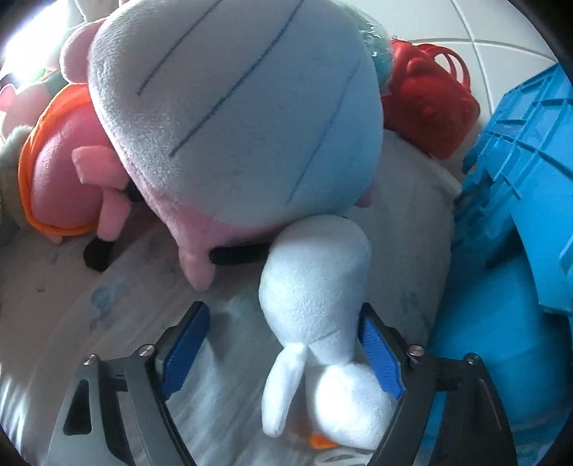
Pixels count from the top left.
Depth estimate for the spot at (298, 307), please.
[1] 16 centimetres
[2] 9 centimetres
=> 2
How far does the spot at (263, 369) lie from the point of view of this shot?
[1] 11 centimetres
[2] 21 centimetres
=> 1
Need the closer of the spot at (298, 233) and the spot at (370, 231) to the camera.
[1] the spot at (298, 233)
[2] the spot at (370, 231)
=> 1
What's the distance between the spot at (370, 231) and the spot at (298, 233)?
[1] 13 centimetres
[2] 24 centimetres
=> 1
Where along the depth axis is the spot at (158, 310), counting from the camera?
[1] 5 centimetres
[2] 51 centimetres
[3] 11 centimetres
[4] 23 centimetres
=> 3
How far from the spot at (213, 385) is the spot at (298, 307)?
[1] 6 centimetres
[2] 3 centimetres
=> 1
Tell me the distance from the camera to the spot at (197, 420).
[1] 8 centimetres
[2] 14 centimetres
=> 1
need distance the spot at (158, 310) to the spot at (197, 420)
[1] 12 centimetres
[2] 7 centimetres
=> 2
